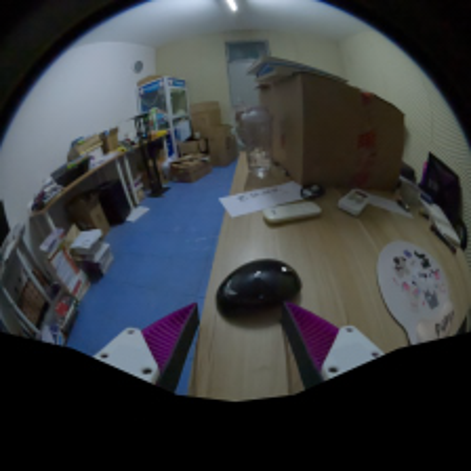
distance from the large cardboard box located at 326,131 to the dark mouse located at 255,284 is roughly 40.0 centimeters
The span of the dark mouse along its longest direction is 9.9 centimeters.
From the lens, the dark mouse is about 20.1 centimeters away.
